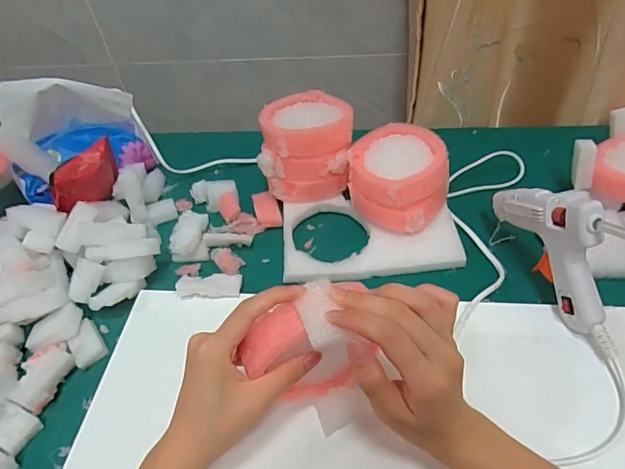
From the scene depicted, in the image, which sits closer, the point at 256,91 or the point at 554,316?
the point at 554,316

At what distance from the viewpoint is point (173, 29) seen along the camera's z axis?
0.692m

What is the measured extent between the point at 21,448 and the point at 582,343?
0.461m

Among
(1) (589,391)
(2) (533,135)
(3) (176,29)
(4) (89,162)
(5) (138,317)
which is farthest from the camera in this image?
(3) (176,29)

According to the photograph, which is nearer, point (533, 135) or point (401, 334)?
point (401, 334)

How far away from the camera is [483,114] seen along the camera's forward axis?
0.610 meters

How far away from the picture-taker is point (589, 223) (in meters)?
0.334

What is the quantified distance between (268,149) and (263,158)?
0.012m

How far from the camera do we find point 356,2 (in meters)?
0.626

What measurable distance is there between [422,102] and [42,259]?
479 millimetres

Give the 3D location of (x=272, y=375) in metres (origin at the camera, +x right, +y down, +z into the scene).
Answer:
(-0.026, 0.092, 0.293)

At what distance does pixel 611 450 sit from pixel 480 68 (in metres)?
0.418

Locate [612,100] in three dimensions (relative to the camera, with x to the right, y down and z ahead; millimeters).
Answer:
(382, -171, 574)

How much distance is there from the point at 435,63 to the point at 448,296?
36.0 cm

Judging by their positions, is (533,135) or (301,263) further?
(533,135)

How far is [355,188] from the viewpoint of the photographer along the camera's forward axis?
469 millimetres

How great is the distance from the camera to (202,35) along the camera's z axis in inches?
27.27

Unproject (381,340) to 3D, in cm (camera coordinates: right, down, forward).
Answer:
(3.9, 6.0, 25.5)

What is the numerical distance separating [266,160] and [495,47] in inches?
11.72

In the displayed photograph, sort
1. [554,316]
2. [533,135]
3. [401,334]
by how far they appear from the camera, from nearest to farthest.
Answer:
[401,334], [554,316], [533,135]

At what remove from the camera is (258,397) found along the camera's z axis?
11.24 inches

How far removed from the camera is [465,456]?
0.883ft

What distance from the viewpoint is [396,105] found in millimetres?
717
